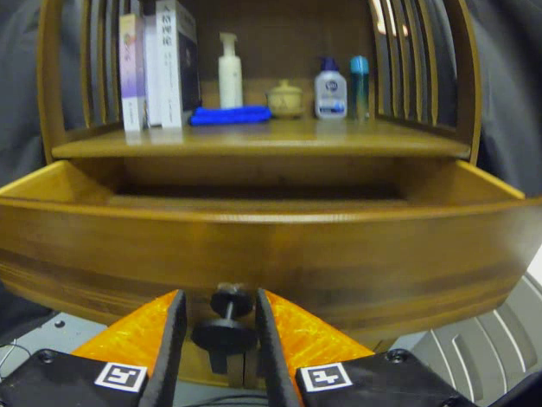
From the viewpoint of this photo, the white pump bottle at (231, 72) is 45 centimetres away.
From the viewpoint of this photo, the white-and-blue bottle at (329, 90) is 48 centimetres away.
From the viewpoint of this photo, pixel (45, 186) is 24 centimetres away.
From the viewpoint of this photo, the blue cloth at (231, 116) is 43 centimetres away.
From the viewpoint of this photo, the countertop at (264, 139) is 29 centimetres away.
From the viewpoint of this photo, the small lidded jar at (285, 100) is 48 centimetres away.
